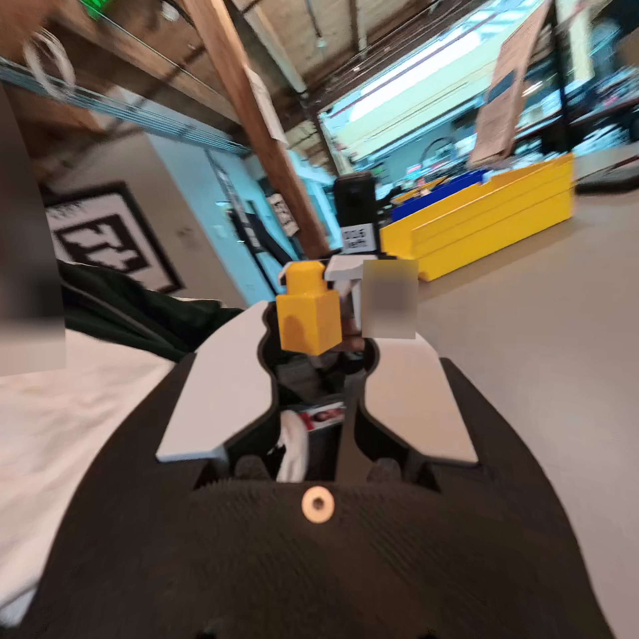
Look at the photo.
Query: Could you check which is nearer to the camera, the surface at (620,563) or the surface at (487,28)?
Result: The surface at (620,563).
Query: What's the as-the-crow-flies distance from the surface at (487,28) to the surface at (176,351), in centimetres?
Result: 734.5cm.
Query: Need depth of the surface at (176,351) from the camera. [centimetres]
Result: 37.7cm.
